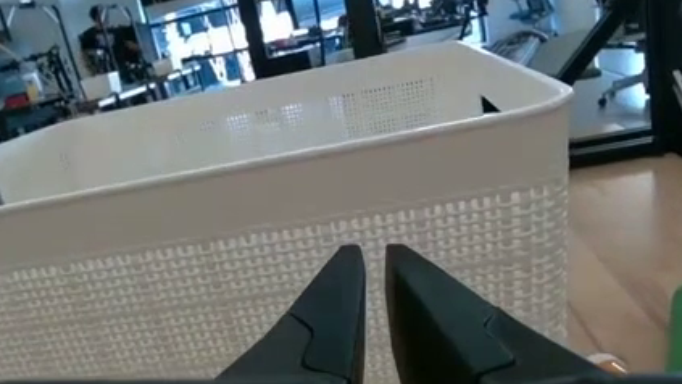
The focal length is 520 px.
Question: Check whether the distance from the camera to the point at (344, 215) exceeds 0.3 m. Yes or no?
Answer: No

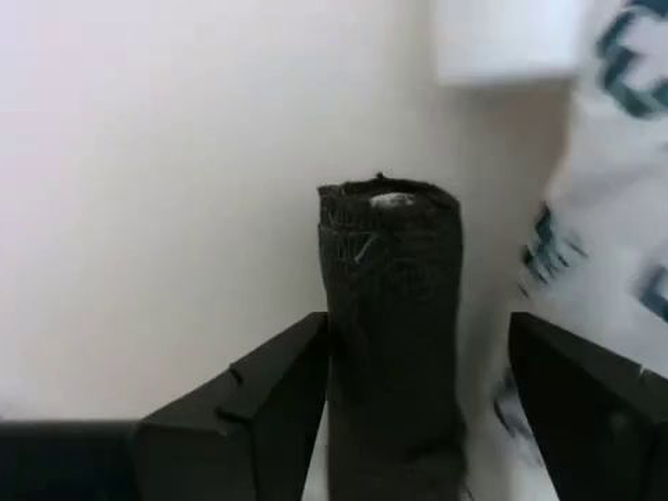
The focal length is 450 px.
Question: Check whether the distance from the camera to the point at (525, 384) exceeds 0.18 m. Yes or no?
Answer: No

